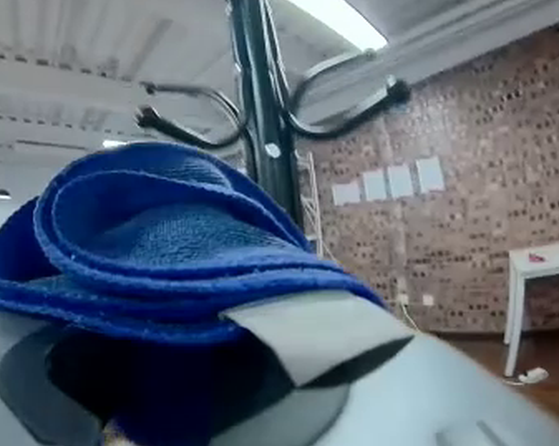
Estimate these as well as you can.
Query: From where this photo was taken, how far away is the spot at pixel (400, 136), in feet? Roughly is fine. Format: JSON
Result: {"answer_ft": 8}
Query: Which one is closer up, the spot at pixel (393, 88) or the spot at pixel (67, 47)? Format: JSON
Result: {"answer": "spot at pixel (393, 88)"}
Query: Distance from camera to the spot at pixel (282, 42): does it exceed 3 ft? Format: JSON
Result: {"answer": true}
